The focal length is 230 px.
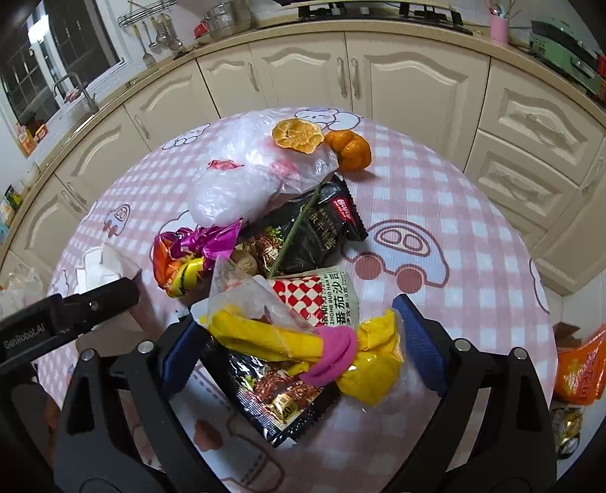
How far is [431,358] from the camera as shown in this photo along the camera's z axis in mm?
68

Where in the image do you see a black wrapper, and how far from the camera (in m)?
(322,224), 0.134 m

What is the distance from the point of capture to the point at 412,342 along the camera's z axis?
3.36 inches

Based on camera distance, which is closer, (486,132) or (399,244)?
(399,244)

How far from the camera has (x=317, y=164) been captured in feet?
0.48

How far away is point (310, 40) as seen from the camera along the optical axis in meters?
0.54

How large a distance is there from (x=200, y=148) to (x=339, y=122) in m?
0.17

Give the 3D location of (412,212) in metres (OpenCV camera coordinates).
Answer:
(0.072, -0.014, 0.145)

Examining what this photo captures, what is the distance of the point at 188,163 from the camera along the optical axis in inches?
9.39

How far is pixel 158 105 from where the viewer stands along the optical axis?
2.660 feet

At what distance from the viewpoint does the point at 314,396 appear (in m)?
0.09

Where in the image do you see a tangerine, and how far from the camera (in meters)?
(350,150), 0.151 meters

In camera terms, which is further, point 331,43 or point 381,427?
point 331,43

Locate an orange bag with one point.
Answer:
[580,372]

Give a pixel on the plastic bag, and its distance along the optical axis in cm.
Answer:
[246,171], 14.1 cm

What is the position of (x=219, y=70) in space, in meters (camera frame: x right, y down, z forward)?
(-0.391, -0.750, 0.835)

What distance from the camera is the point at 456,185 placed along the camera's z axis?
0.495ft

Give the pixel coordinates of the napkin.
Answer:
[99,266]

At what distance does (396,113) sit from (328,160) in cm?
61.5

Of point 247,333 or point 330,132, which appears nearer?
point 247,333

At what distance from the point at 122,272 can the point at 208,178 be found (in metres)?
0.09

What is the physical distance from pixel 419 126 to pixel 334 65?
12.66 inches

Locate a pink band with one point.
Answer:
(336, 356)
